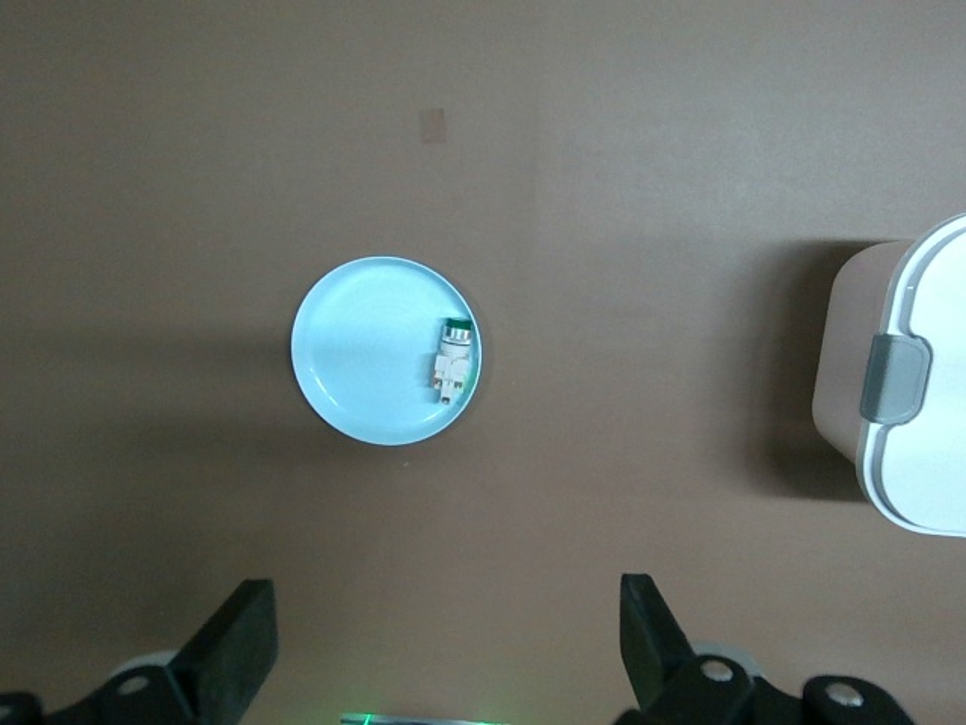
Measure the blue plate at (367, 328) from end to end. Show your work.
Physical size ≈ 18.5 cm
Edge pixels: (292, 351), (480, 351)
Size in pixels = 480 - 292 = 188 px
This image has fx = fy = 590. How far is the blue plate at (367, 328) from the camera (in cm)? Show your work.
Depth = focal length × physical size / size in pixels = 590 × 18.5 / 188 = 58.1 cm
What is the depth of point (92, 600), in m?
0.653
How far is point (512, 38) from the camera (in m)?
0.518
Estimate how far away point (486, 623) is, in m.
0.639
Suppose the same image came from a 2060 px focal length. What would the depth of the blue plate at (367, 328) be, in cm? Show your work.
Depth = focal length × physical size / size in pixels = 2060 × 18.5 / 188 = 202.7 cm
